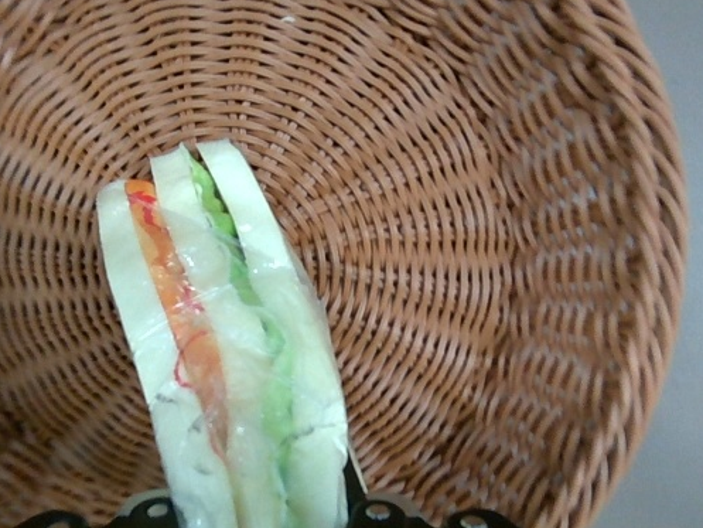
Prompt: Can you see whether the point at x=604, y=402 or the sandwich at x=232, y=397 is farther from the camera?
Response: the point at x=604, y=402

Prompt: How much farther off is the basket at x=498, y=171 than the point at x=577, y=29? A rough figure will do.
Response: about 42 mm

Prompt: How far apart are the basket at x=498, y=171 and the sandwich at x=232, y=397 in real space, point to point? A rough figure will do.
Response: about 138 mm

